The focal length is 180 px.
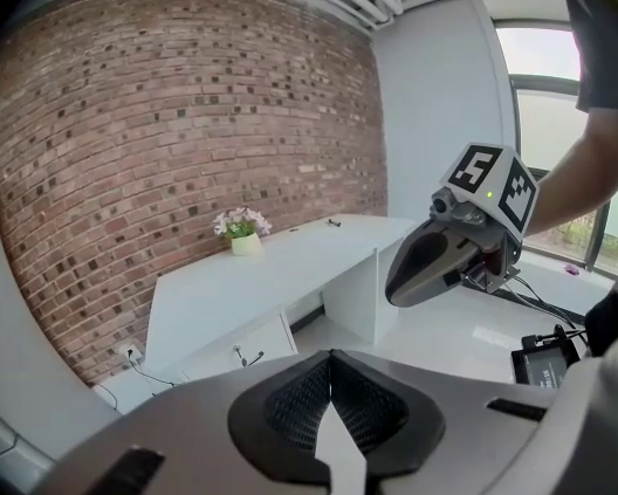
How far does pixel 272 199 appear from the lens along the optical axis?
1.041 m

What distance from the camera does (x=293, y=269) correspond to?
58.2cm

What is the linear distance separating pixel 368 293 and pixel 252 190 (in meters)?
0.859

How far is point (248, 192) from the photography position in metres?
0.952

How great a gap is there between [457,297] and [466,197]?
5.415ft

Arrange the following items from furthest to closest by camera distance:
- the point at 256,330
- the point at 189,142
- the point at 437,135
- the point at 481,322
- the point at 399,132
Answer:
the point at 399,132, the point at 437,135, the point at 481,322, the point at 189,142, the point at 256,330

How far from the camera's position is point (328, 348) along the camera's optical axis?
107.5 centimetres

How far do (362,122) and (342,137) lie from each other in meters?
0.328

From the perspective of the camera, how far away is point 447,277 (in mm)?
139

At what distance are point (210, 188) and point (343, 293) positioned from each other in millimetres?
963

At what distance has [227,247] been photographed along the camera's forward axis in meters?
0.936

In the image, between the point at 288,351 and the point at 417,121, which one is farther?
the point at 417,121

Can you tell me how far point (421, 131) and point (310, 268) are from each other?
5.489ft

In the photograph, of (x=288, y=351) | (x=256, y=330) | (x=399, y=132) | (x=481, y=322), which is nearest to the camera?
(x=256, y=330)

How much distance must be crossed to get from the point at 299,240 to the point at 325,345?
758mm

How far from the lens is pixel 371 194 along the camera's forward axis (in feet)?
5.213

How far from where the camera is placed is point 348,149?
131.3cm

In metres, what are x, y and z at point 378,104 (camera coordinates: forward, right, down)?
(1.420, 0.640, -1.432)

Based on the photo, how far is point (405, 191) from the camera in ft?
5.234

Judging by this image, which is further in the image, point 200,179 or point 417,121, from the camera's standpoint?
point 417,121

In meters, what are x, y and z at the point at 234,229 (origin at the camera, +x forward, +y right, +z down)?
(0.734, -0.314, -0.076)

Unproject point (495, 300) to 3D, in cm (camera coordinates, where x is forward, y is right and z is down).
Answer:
(103.2, 165.2, 44.8)

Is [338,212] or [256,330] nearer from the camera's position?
[256,330]
